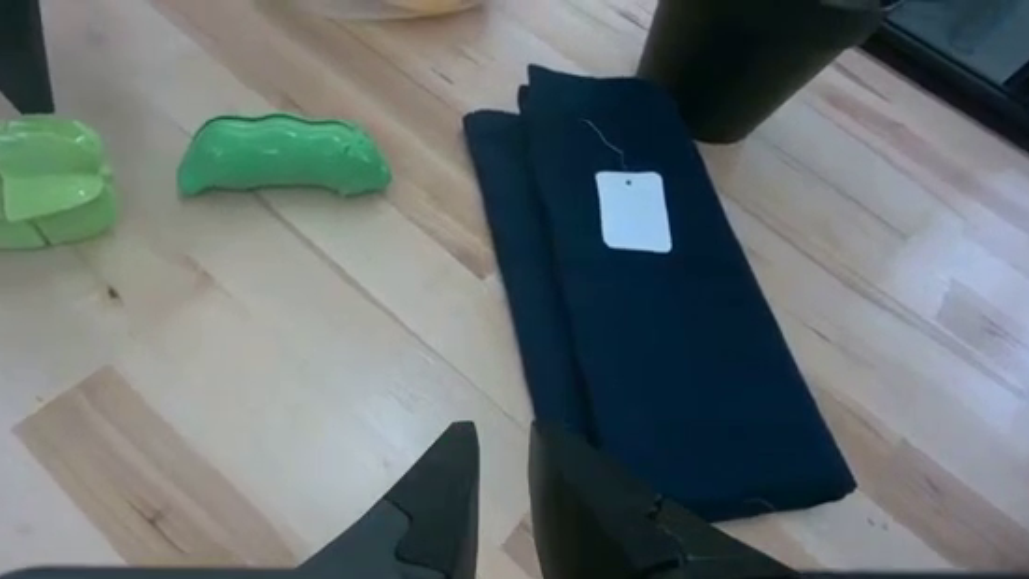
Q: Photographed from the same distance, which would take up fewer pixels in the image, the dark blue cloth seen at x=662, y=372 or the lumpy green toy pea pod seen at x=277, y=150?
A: the lumpy green toy pea pod
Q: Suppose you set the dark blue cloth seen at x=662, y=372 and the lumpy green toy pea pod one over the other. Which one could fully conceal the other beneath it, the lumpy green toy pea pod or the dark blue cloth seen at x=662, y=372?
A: the dark blue cloth
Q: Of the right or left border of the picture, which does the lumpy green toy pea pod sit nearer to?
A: left
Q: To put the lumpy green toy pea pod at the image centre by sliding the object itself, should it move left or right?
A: right
